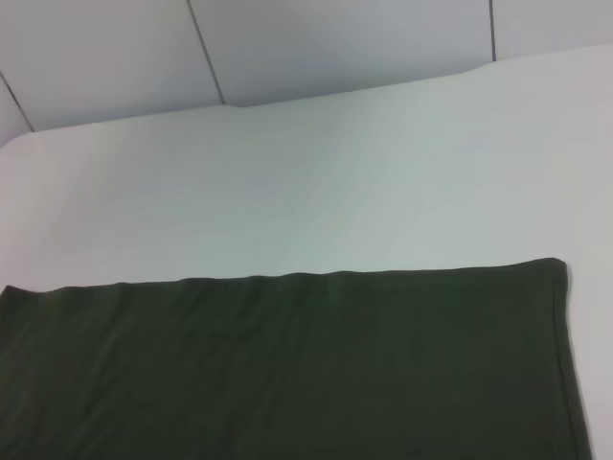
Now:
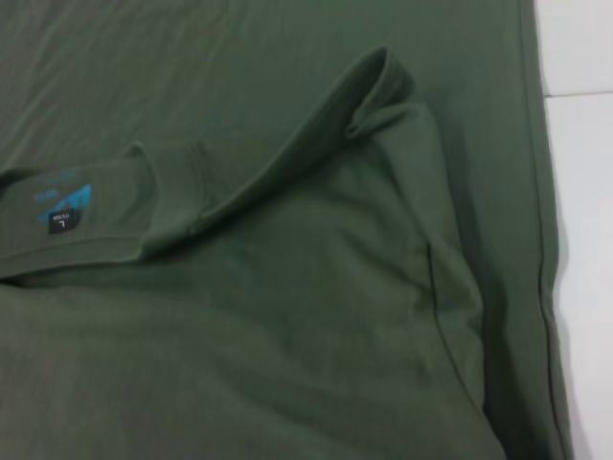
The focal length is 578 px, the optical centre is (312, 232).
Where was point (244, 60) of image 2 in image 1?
[299, 402]
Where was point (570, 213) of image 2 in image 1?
out of view
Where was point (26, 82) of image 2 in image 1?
[77, 395]
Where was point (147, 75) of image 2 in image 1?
[202, 405]
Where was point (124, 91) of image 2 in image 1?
[178, 421]
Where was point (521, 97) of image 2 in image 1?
out of view
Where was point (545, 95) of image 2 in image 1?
out of view
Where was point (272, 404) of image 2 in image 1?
out of view
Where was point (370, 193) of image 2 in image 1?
out of view
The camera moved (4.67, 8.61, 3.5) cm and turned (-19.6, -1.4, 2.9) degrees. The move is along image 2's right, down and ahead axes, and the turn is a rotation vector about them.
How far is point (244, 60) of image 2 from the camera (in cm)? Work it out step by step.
Match in image 1: (299, 402)
Lens distortion: small
Without the rotation = (299, 402) rotated by (19.6, 1.4, -2.9) degrees = (317, 200)
Disparity in y = 200 - 60 = 140 px
Pixels from centre = 200 - 232 = -32 px
Depth = (focal length * move down - pixels from centre * move ahead) / disparity = (578 * 8.61 - (-32) * 3.5) / 140 = (4976.58 - (-112)) / 140 = 5088.58 / 140 = 36.3 cm
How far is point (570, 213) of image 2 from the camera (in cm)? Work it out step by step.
Match in image 1: out of view, so can't triangulate
Depth: about 24.9 cm
